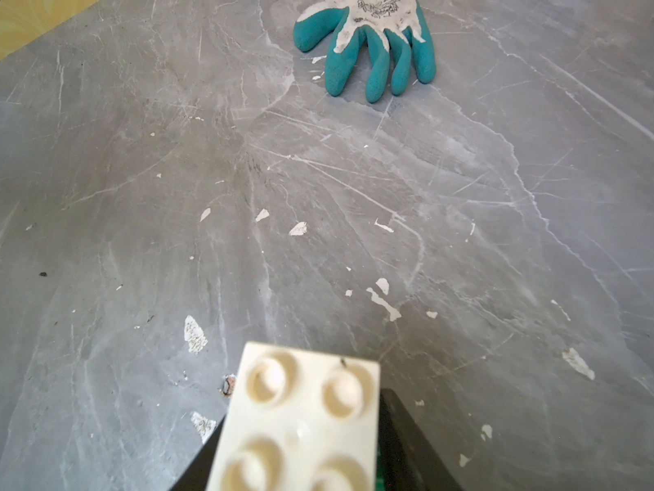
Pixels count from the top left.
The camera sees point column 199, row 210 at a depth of 7.9 in.
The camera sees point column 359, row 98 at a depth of 9.7 in.
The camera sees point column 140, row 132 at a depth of 9.5 in.
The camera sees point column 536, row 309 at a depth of 6.4 in.
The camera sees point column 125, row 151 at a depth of 9.1 in.
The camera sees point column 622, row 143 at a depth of 8.4 in.
